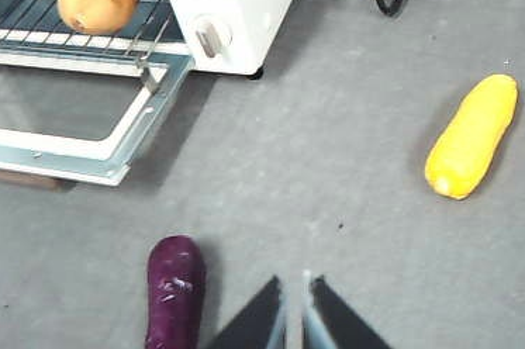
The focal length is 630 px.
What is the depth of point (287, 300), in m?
0.48
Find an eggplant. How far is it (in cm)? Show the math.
Position in the image: (175, 268)
Edge pixels: (147, 313), (201, 316)
Apparent size = √((201 − 147)² + (316 − 313)²) = 54 px
Actual size ≈ 3.8 cm
Depth = focal length × actual size ÷ apparent size = 630 × 3.8 ÷ 54 = 44.3 cm
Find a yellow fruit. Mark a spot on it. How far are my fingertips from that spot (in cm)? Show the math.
Where the fingertips would meet: pixel (300, 290), depth ≈ 13.4 cm
Yellow fruit: pixel (460, 156), depth ≈ 48.8 cm
Ahead = object depth − fingertip depth = 48.8 − 13.4 = 35.4 cm
Right of the fingertips ≈ 12.3 cm
Down from the fingertips ≈ -3.5 cm
Total distance = √(ahead² + right² + down²) = √(35.4² + 12.3² + (-3.5)²) = 37.6 cm
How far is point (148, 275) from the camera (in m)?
0.47
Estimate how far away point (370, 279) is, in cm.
47.9
